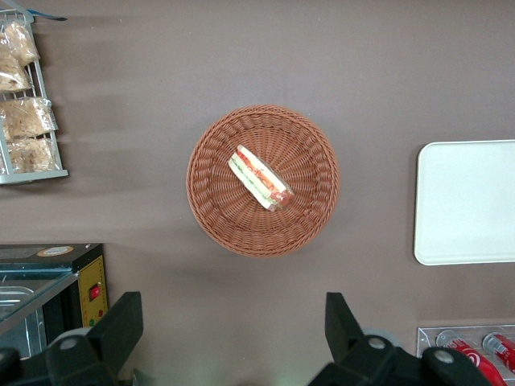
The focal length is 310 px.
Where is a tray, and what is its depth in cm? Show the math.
Position in the image: (465, 178)
Edge pixels: (464, 141), (464, 263)
Apparent size = 263 - 141 = 122 px
Real size ≈ 25.3 cm
Depth = focal length * real size / apparent size = 310 * 25.3 / 122 = 64.3 cm
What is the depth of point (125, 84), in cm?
59.0
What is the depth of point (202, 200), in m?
0.581
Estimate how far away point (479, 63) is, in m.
0.597
